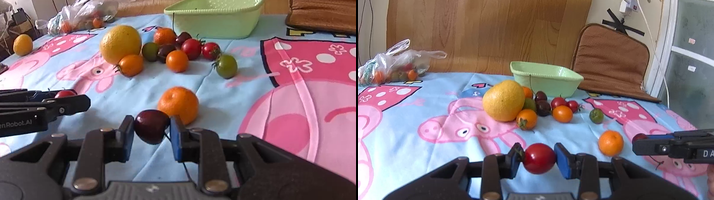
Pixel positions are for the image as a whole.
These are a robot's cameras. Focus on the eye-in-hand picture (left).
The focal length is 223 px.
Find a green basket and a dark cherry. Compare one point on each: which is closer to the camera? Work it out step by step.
Green basket: at (215, 17), depth ≈ 33.2 cm
Dark cherry: at (151, 126), depth ≈ 13.3 cm
Compare the depths: 13.3 < 33.2
Closer: dark cherry
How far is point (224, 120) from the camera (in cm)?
19.1
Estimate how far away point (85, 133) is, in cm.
22.5
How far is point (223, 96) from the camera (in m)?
0.22
